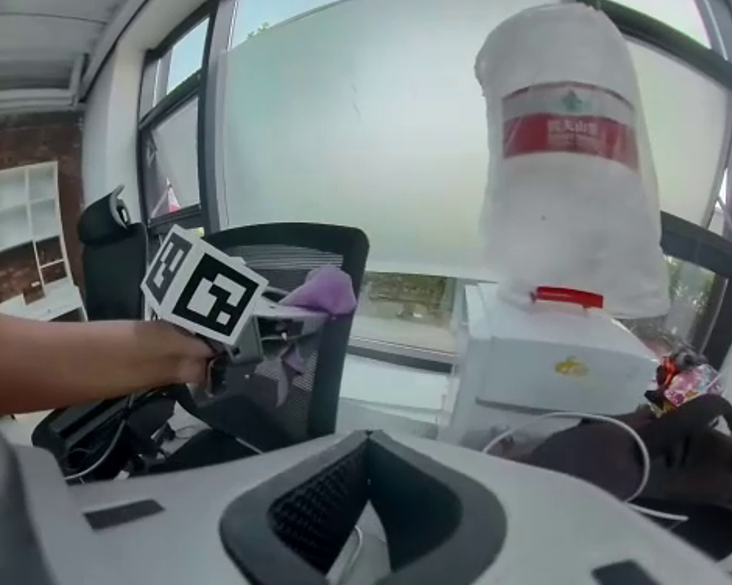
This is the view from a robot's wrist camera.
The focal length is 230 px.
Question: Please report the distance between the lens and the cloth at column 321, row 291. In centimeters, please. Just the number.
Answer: 28.7

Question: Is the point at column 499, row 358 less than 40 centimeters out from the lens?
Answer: Yes

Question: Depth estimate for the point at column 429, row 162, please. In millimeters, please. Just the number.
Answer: 793

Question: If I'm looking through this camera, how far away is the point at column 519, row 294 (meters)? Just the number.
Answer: 0.361

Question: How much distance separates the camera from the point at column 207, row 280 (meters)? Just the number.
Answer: 0.159

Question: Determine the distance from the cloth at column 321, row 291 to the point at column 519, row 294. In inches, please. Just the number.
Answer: 12.8

